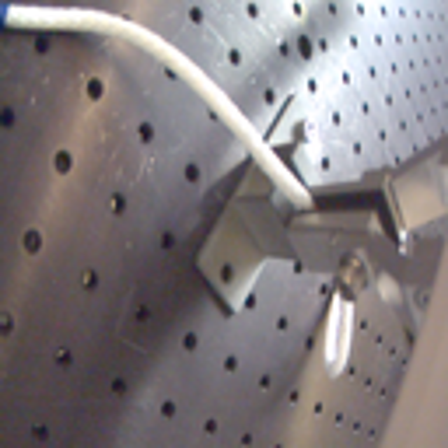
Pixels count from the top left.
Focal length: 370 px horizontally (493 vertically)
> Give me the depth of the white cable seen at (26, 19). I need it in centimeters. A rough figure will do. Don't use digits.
Eleven centimetres.
